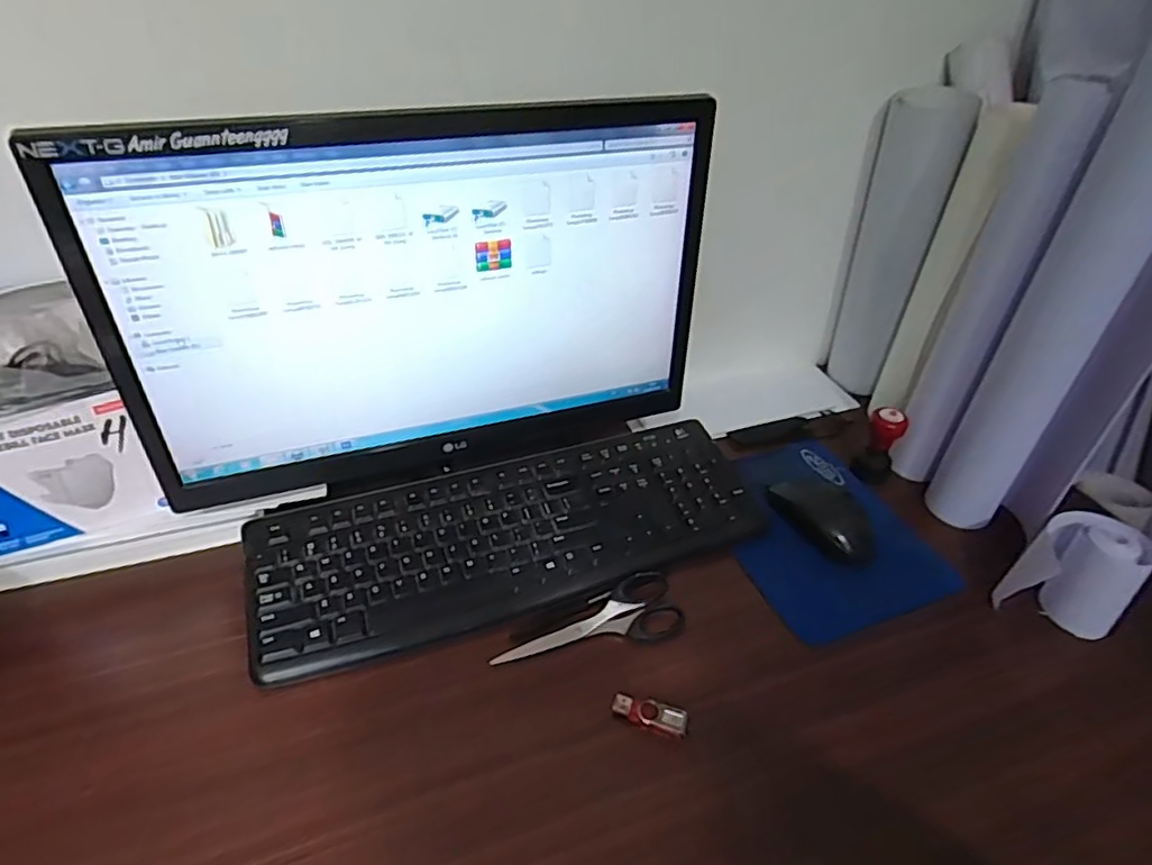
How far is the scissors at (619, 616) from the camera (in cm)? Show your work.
Opposite edges: (491, 659), (682, 631)
Physical size across the line of sight ~ 15.5 cm
Apparent size = sqrt((682 - 491)**2 + (659 - 631)**2) = 193 px
Focal length ~ 670 px
Depth = focal length * physical size / apparent size = 670 * 15.5 / 193 = 53.8 cm
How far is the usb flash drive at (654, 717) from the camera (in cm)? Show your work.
Opposite edges: (611, 703), (687, 725)
Physical size across the line of sight ~ 5.6 cm
Apparent size = sqrt((687 - 611)**2 + (725 - 703)**2) = 79 px
Depth = focal length * physical size / apparent size = 670 * 5.6 / 79 = 47.5 cm
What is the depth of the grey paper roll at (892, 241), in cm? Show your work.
Opposite edges: (944, 85), (832, 379)
Physical size across the line of sight ~ 34.9 cm
Apparent size = sqrt((944 - 832)**2 + (379 - 85)**2) = 315 px
Depth = focal length * physical size / apparent size = 670 * 34.9 / 315 = 74.2 cm
